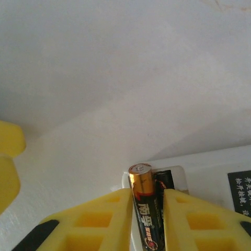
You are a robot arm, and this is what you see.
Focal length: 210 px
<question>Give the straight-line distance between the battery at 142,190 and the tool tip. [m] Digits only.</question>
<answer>0.007</answer>
